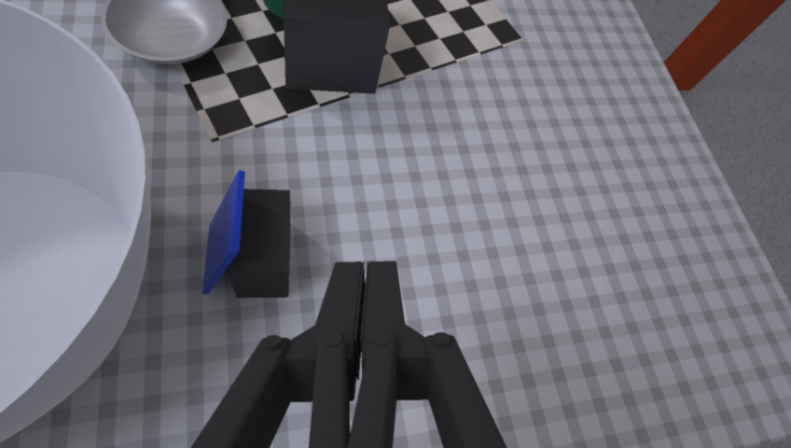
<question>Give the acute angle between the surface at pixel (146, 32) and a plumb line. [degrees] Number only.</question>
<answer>90</answer>
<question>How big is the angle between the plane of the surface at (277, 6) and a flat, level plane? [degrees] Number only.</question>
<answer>83</answer>
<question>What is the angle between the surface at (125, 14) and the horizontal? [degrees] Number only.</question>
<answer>48</answer>
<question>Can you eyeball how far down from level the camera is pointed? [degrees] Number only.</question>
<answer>62</answer>
